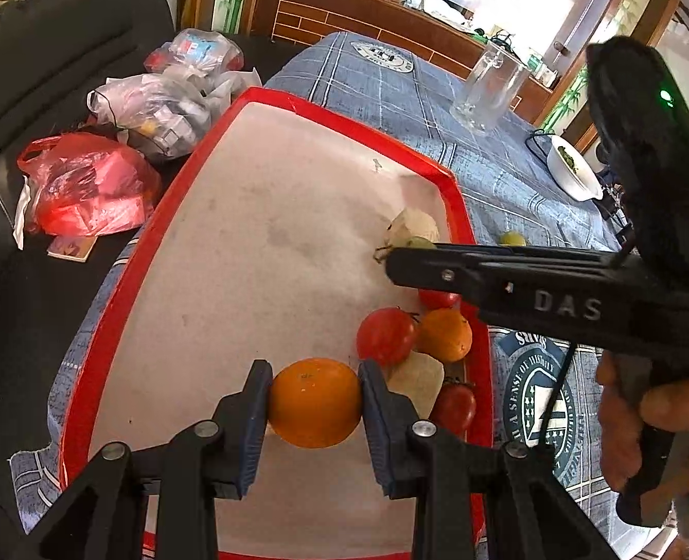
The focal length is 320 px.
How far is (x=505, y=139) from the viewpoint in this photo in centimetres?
48.5

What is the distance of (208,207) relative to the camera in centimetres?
18.0

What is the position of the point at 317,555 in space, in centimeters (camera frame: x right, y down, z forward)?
(-0.9, 13.4, 11.1)

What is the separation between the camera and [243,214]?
0.19 meters

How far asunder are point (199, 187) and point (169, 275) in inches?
2.48

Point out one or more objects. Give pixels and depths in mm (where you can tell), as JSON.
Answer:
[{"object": "black sofa", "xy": [21, 103]}, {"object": "glass mug", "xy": [490, 88]}, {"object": "white bowl", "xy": [575, 169], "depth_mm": 455}, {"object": "red-rimmed tray", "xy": [123, 279], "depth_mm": 115}]

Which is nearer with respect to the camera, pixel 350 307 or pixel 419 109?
pixel 350 307

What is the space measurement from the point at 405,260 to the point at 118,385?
14.9 centimetres

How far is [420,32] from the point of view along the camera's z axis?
82.6 centimetres

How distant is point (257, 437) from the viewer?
8.2cm

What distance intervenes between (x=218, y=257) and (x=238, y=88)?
75.4 centimetres

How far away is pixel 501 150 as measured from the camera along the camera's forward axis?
0.44 m

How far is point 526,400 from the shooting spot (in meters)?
0.20

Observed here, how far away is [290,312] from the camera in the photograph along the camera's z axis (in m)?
0.17

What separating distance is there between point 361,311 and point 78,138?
1.952 ft

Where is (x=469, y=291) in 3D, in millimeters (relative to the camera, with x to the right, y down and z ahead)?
(47, 4, 112)

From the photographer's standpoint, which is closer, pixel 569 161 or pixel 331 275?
pixel 331 275

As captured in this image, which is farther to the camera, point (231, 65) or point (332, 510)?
point (231, 65)
